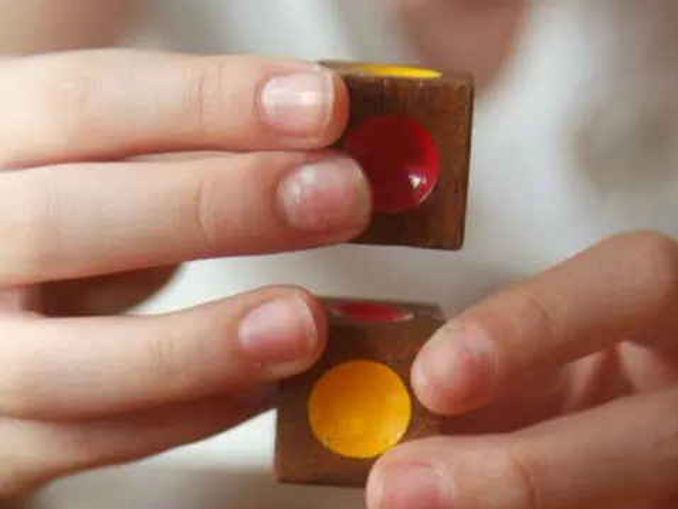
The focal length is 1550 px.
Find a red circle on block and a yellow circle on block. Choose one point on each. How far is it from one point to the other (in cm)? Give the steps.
Red circle on block: pixel (395, 160), depth ~ 22.5 cm
Yellow circle on block: pixel (359, 409), depth ~ 22.7 cm
Difference across the image ~ 3.7 cm
Depth difference = 22.7 - 22.5 = 0.2 cm
Distance = sqrt(difference across the image**2 + depth difference**2) = sqrt(3.7**2 + 0.2**2) = 3.7 cm
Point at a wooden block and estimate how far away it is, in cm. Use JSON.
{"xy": [355, 394], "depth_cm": 22.6}
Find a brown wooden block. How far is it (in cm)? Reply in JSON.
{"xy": [410, 150], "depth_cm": 22.3}
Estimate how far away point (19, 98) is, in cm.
23.6
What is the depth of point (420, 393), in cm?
22.0
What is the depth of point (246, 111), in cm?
21.8
